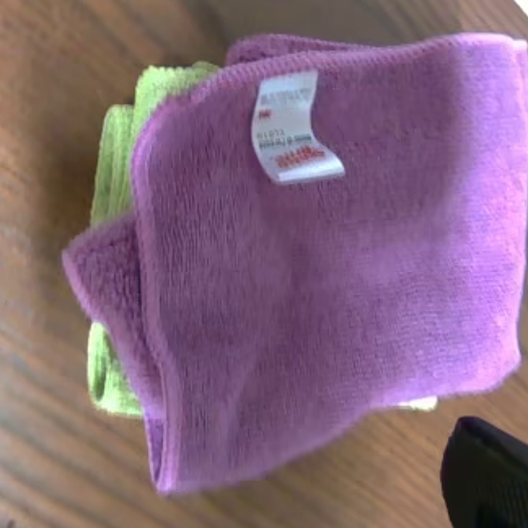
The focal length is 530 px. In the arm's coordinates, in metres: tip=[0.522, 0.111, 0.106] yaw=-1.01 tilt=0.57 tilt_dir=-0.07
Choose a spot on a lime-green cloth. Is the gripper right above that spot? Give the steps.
Lime-green cloth: pixel (113, 393)
Spot straight below the gripper: (106, 362)
Error right in the picture ≈ 0.003 m
Error up in the picture ≈ -0.011 m
Picture right, in the arm's axes = (cos(yaw), sin(yaw)) = (cos(-1.01), sin(-1.01)) = (0.532, -0.847)
Picture up, in the arm's axes = (-sin(yaw), cos(yaw)) = (0.847, 0.532)
Move = error right × picture right + error up × picture up = 0.003 × (0.532, -0.847) + (-0.011) × (0.847, 0.532) = (-0.008, -0.008) m
Goal = tip + move = (0.522, 0.111) + (-0.008, -0.008) = (0.514, 0.103) m
Length of the move = √((-0.008)² + (-0.008)²) = 0.011 m
Lined up (within 0.02 m)? 0.011 < 0.02, so yes
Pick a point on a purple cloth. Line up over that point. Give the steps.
Purple cloth: pixel (305, 303)
Spot straight below the gripper: (106, 362)
Error right in the picture ≈ 0.055 m
Error up in the picture ≈ 0.018 m
Picture right, in the arm's axes = (cos(yaw), sin(yaw)) = (cos(-1.01), sin(-1.01)) = (0.532, -0.847)
Picture up, in the arm's axes = (-sin(yaw), cos(yaw)) = (0.847, 0.532)
Move = error right × picture right + error up × picture up = 0.055 × (0.532, -0.847) + 0.018 × (0.847, 0.532) = (0.045, -0.037) m
Goal = tip + move = (0.522, 0.111) + (0.045, -0.037) = (0.567, 0.074) m
Length of the move = √(0.045² + (-0.037)²) = 0.058 m
Lined up already (within 0.02 m)? 0.058 ≥ 0.02, so no
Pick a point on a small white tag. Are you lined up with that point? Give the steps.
Small white tag: pixel (297, 160)
Spot straight below the gripper: (106, 362)
Error right in the picture ≈ 0.050 m
Error up in the picture ≈ 0.061 m
Picture right, in the arm's axes = (cos(yaw), sin(yaw)) = (cos(-1.01), sin(-1.01)) = (0.532, -0.847)
Picture up, in the arm's axes = (-sin(yaw), cos(yaw)) = (0.847, 0.532)
Move = error right × picture right + error up × picture up = 0.050 × (0.532, -0.847) + 0.061 × (0.847, 0.532) = (0.078, -0.010) m
Goal = tip + move = (0.522, 0.111) + (0.078, -0.010) = (0.600, 0.101) m
Length of the move = √(0.078² + (-0.010)²) = 0.079 m
Lined up (within 0.02 m)? 0.079 ≥ 0.02, so no
